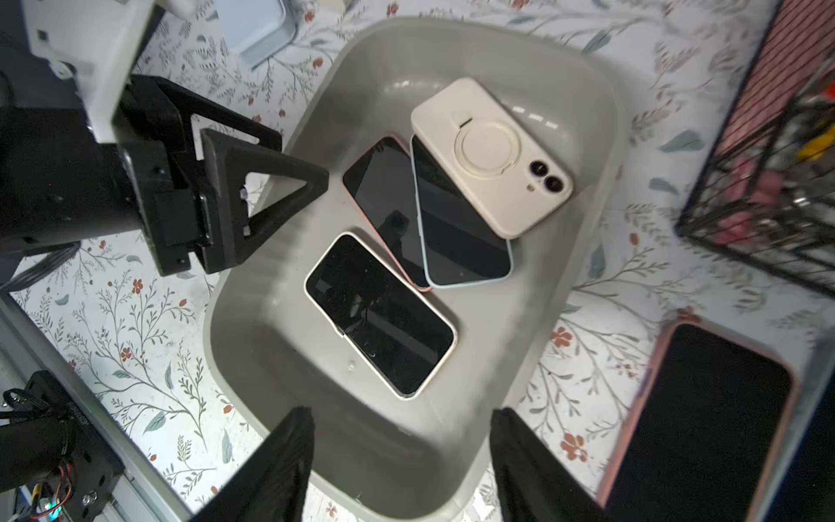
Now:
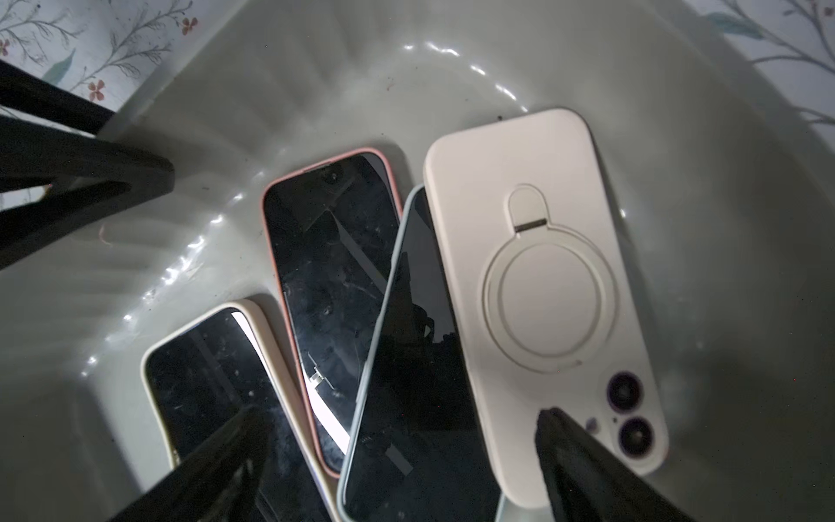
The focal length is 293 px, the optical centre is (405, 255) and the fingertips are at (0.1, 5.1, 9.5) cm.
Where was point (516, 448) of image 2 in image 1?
[500, 209]
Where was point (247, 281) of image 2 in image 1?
[347, 224]
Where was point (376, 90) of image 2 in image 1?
[379, 114]
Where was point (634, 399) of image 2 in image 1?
[545, 169]
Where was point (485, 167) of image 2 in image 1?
[437, 111]
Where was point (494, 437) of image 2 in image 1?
[487, 210]
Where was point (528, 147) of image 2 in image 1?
[452, 96]
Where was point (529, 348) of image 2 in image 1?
[486, 168]
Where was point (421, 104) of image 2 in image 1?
[401, 110]
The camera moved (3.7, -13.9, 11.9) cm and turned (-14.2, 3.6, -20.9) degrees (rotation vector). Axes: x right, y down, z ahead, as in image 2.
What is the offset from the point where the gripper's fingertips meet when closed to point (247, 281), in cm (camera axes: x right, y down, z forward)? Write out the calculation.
Match in image 1: (347, 224)
Lens distortion: small
Without the rotation = (347, 224) rotated by (14.2, -3.6, 20.9) degrees = (353, 123)
Parallax in y = 123 − 281 = -158 px
Pixels from centre = 123 − 255 = -132 px
Depth = (focal length × move down − pixels from centre × move ahead) ÷ parallax = (293 × (-13.9) − (-132) × 11.9) ÷ (-158) = (-4072.7 − (-1570.8)) ÷ (-158) = -2501.9 ÷ (-158) = 15.8 cm
Right of the camera = (x − centre x) × depth ÷ focal length = (247 − 405) × 15.8 ÷ 293 = -8.5 cm
Down from the camera = (y − centre y) × depth ÷ focal length = (281 − 255) × 15.8 ÷ 293 = 1.4 cm
From the fingertips = (right, down, depth) − fingertips = (-8.5, 1.4, 15.8) − (0.1, 5.1, 9.5) = (-8.6, -3.7, 6.3) cm
Would closing now pinch that exact spot? no
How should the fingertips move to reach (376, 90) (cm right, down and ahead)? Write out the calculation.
Match in image 1: (379, 114)
Lens distortion: small, but non-square pixels can throw off triangulation
Estimated depth ≈ 16.2 cm
Right of the camera ≈ -1.6 cm
Down from the camera ≈ -8.5 cm
From the fingertips = (right, down, depth) − fingertips = (-1.6, -8.5, 16.2) − (0.1, 5.1, 9.5) = (-1.7, -13.6, 6.7) cm
Would closing now pinch that exact spot? no
